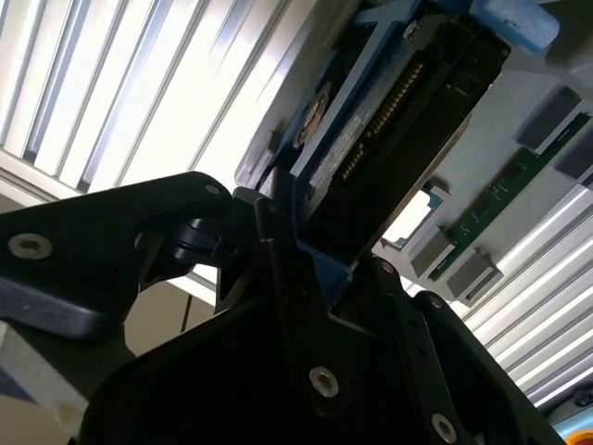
Question: Depth of the surface at <183, 285> from the viewer?
(A) 120.1 cm (B) 30.4 cm (C) 60.4 cm
Answer: B

Question: Give the 3D distance separating the disk at pixel <388, 120> and the surface at <240, 41>.
(A) 15.2 cm (B) 9.2 cm
Answer: A

Question: Which sits in front relative to the camera, the disk at pixel <388, 120> or the surface at <515, 104>?
(A) the disk at pixel <388, 120> (B) the surface at <515, 104>
Answer: A

Question: camera to the surface at <349, 353> distance pls
(A) 12.2 cm (B) 4.5 cm (C) 7.4 cm (D) 2.8 cm
Answer: C

Question: What's the as-the-crow-flies distance from the surface at <570, 306> to the surface at <233, 251>?
(A) 32.0 cm (B) 20.4 cm
Answer: A

Question: How far into the scene is the surface at <570, 306>, counting from the camera?
(A) 30.5 cm (B) 15.5 cm
Answer: A

Question: what is distance of the surface at <233, 251> to the camera
(A) 6.2 cm (B) 3.4 cm (C) 11.4 cm (D) 1.9 cm
Answer: C

Question: how far away is the surface at <110, 334> from the camera in this shot
(A) 13.3 cm (B) 6.7 cm
Answer: B

